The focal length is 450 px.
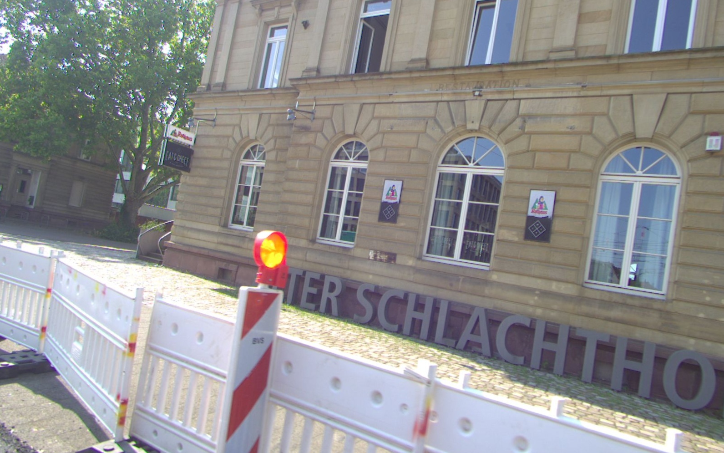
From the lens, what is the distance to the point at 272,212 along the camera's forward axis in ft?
43.9

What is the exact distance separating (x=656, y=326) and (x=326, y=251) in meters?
7.29

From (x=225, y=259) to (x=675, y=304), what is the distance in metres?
11.6

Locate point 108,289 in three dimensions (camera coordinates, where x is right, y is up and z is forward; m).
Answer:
(-5.29, -1.28, 9.58)

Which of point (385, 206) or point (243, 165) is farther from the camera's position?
point (243, 165)

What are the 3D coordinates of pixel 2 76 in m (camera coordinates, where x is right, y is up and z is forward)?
(-22.68, 9.08, 29.54)

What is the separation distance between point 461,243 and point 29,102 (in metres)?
32.7

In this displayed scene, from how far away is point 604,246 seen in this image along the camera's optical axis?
8.74m

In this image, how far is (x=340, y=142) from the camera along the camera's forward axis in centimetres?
1204

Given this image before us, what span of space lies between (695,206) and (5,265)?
989 centimetres

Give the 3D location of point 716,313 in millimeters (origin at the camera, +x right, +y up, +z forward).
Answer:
(5837, -1377, 7131)

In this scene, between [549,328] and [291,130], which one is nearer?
[549,328]

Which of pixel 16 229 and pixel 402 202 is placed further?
pixel 16 229

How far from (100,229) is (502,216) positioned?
34025 millimetres

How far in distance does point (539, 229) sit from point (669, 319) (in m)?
2.62

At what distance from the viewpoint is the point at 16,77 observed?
103ft

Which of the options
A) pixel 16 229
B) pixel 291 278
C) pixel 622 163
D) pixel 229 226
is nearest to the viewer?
pixel 291 278

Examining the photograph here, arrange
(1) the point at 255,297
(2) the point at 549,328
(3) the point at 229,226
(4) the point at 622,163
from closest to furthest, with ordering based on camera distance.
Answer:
1. (2) the point at 549,328
2. (4) the point at 622,163
3. (1) the point at 255,297
4. (3) the point at 229,226

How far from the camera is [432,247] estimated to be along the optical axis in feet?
35.1

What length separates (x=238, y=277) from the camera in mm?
13703

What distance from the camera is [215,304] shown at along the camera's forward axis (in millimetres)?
9767

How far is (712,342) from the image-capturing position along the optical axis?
7.10 metres

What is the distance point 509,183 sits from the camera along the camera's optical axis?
9.27 m
